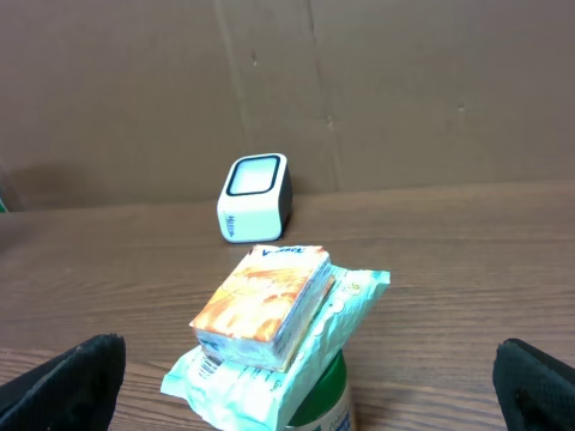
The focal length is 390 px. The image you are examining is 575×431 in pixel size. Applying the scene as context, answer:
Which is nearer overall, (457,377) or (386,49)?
(457,377)

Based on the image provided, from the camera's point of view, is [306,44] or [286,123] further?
[286,123]

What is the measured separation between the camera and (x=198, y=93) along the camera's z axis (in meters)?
0.651

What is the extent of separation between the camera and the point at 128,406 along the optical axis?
330 mm

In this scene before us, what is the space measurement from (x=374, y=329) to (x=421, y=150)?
1.063 feet

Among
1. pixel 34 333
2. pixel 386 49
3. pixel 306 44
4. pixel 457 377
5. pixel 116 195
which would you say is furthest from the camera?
pixel 116 195

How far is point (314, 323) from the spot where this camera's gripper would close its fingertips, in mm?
119

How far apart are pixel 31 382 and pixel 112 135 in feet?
2.503

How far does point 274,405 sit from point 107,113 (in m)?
0.700

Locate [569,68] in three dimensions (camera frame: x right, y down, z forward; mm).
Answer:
(352, -183, 460)

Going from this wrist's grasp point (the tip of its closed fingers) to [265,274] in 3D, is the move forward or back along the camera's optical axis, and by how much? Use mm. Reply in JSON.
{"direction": "forward", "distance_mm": 128}

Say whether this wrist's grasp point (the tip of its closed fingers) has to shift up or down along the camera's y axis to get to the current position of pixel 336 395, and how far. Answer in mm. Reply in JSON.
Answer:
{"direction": "down", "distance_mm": 67}

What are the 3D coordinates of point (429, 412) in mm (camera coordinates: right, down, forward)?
(99, 137, 265)

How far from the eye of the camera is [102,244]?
645 mm

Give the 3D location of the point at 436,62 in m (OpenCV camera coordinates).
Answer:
(0.201, -0.205, 0.509)

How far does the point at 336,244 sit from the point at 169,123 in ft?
1.291

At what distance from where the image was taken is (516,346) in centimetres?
8.3

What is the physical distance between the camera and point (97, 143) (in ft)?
2.542

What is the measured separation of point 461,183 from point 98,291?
0.529 m

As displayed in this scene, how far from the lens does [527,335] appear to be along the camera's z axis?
302 millimetres

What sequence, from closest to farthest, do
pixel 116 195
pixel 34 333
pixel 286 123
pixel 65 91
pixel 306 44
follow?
pixel 34 333, pixel 306 44, pixel 286 123, pixel 65 91, pixel 116 195

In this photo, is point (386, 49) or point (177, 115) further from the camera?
point (177, 115)

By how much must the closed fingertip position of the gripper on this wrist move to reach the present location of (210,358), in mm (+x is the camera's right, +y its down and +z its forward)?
(-47, 43, 117)

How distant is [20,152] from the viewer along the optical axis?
859 millimetres

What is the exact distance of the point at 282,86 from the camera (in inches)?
23.51

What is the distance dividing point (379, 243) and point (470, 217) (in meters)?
0.126

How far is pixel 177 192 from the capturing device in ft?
2.510
